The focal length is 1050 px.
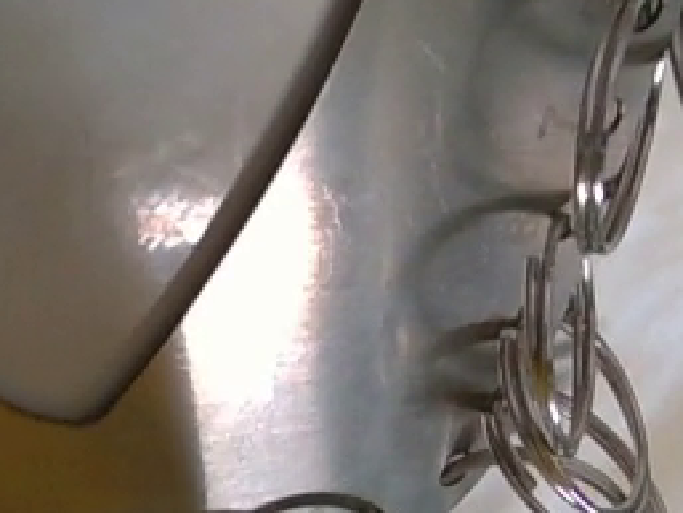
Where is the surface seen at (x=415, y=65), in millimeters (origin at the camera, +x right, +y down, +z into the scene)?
(6, -15, 86)

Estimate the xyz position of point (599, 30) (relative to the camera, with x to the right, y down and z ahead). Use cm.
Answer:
(2.2, -2.0, 9.6)

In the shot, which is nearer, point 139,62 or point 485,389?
point 139,62

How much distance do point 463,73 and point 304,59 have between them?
16 millimetres

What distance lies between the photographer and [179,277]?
0.082m

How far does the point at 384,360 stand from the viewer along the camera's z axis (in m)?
0.100

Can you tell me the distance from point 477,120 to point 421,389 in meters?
0.028

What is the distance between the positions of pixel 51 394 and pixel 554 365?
52mm

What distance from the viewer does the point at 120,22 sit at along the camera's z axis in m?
0.069

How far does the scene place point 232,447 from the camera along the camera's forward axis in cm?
9.4

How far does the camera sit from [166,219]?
78 millimetres

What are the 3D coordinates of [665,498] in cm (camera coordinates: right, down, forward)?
(4.4, 3.3, 15.0)

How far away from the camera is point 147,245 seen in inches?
3.09

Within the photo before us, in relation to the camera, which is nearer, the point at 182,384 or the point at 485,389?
the point at 182,384

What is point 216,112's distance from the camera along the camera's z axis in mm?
77

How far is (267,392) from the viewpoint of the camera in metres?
0.093

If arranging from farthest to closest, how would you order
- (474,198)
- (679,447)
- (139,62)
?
1. (679,447)
2. (474,198)
3. (139,62)

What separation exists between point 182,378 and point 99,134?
24mm

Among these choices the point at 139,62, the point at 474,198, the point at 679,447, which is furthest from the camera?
the point at 679,447

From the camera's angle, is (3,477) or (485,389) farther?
(485,389)

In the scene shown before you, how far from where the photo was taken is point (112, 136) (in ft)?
0.238

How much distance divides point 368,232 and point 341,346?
11 mm
